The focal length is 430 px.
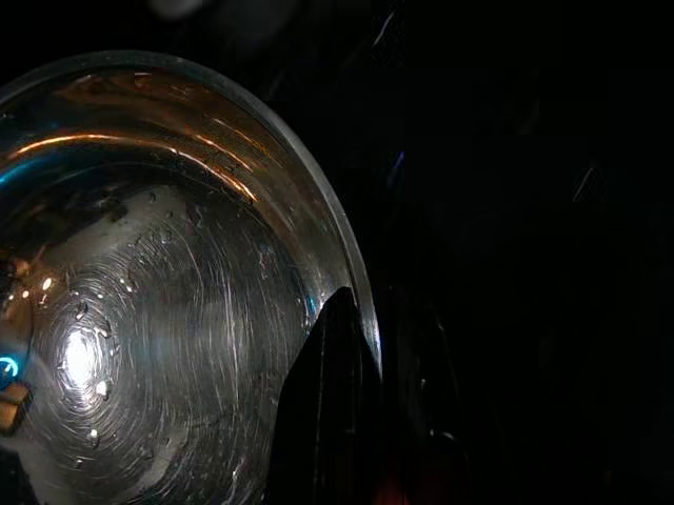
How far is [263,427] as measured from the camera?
11.7cm

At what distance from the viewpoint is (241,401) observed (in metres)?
0.120

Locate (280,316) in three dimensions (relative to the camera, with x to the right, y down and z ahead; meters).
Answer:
(-0.016, 0.020, 0.122)

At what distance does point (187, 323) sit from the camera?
13.0 cm

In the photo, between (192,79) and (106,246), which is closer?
(192,79)

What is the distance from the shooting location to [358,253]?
95 mm

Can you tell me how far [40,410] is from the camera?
0.450 ft

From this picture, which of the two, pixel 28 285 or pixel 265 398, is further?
pixel 28 285

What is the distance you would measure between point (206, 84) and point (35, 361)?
0.108 m

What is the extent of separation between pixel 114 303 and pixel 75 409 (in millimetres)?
35

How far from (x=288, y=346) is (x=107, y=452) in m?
0.067

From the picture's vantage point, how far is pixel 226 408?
4.77 inches

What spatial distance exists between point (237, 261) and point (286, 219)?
22mm

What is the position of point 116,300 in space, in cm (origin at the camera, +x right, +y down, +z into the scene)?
(-7.2, 1.7, 13.9)

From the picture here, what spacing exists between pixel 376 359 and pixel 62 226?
4.84 inches

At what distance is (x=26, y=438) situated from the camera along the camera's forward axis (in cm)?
13.6

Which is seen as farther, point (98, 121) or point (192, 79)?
point (98, 121)

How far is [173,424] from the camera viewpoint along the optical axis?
0.126m

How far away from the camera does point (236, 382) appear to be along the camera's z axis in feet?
0.399

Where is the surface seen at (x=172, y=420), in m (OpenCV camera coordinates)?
(-0.049, 0.051, 0.126)

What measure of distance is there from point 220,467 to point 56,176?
107mm
